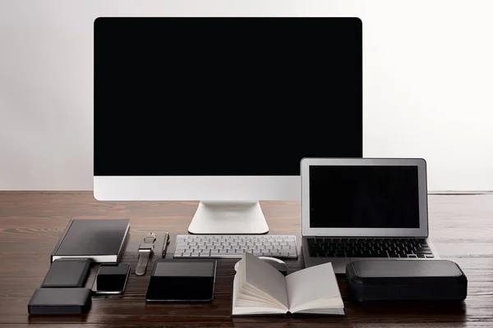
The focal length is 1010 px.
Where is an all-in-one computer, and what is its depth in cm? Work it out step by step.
Location: (222, 111)
Opposite edges: (94, 135), (360, 86)
Size in the image = sqrt((360 - 94)^2 + (135 - 86)^2) = 270 px
Physical size: about 65.5 cm
Distance = focal length * physical size / size in the image = 1010 * 65.5 / 270 = 245.0 cm
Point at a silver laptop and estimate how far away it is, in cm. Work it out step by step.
Location: (364, 211)
Opposite edges: (301, 211), (426, 211)
Size in the image = 426 - 301 = 125 px
Physical size: about 29.1 cm
Distance = focal length * physical size / size in the image = 1010 * 29.1 / 125 = 235.1 cm
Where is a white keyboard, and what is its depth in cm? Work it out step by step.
Location: (236, 246)
Opposite edges: (175, 246), (295, 246)
Size in the image = 295 - 175 = 120 px
Physical size: about 28.1 cm
Distance = focal length * physical size / size in the image = 1010 * 28.1 / 120 = 236.5 cm
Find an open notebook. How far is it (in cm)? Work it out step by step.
Location: (284, 290)
Opposite edges: (232, 286), (340, 294)
Size in the image = sqrt((340 - 232)^2 + (294 - 286)^2) = 108 px
Physical size: about 22.1 cm
Distance = focal length * physical size / size in the image = 1010 * 22.1 / 108 = 206.7 cm
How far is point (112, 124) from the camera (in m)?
2.442
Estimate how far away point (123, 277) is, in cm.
220.5
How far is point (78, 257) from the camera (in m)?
2.292
